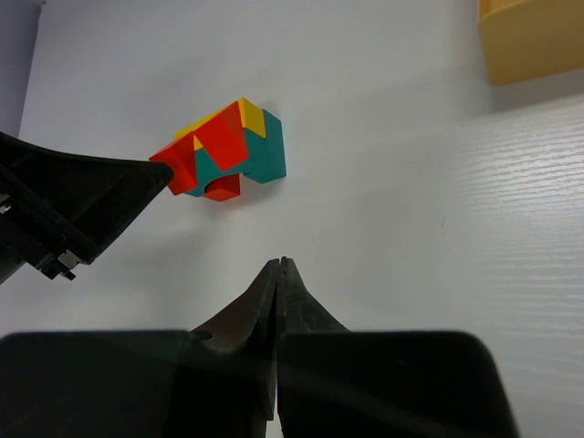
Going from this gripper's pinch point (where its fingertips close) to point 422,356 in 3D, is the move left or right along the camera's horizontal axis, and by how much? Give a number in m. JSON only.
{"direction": "right", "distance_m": 0.017}

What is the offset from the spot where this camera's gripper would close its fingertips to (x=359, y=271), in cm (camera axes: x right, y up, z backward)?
(4.9, -1.4, -9.4)

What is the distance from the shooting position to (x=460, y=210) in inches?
8.48

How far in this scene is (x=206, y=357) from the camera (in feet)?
0.132

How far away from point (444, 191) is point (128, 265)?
319mm

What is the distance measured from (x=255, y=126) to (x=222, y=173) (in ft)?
0.141

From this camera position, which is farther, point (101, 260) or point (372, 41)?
point (101, 260)

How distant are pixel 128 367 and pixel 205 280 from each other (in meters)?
0.294

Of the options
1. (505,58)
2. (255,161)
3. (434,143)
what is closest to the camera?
(505,58)

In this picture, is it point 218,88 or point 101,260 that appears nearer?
point 218,88

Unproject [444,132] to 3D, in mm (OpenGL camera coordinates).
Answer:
(96, 57, -228)

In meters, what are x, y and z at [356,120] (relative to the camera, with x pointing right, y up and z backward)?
(0.046, 0.074, -0.264)

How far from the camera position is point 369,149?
0.255m

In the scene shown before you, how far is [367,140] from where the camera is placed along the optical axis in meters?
0.257

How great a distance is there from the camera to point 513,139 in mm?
207

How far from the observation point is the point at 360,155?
25.7 cm

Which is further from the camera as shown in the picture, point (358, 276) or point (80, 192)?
point (358, 276)

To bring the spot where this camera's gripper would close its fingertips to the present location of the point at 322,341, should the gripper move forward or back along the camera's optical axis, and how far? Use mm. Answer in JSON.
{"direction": "back", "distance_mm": 116}

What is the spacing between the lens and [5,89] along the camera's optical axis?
0.659 metres

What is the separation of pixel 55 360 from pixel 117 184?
0.704 ft

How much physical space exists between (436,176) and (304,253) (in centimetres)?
10.6

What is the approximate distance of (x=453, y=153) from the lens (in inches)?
8.79

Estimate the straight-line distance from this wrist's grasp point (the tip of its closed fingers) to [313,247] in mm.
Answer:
117

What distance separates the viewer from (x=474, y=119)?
22.0cm

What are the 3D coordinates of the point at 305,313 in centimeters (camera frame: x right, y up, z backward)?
(0.3, -2.3, -8.9)

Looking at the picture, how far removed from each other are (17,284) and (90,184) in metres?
0.423

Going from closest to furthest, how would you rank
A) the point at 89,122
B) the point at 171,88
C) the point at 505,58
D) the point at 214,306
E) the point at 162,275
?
the point at 505,58 → the point at 214,306 → the point at 162,275 → the point at 171,88 → the point at 89,122
